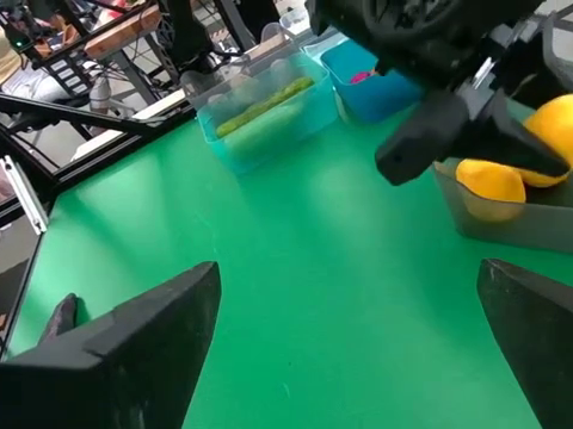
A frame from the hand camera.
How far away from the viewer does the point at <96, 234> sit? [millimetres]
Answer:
About 630 mm.
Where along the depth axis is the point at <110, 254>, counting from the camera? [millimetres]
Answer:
I'd say 571 mm.
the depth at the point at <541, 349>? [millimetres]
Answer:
78 mm from the camera.
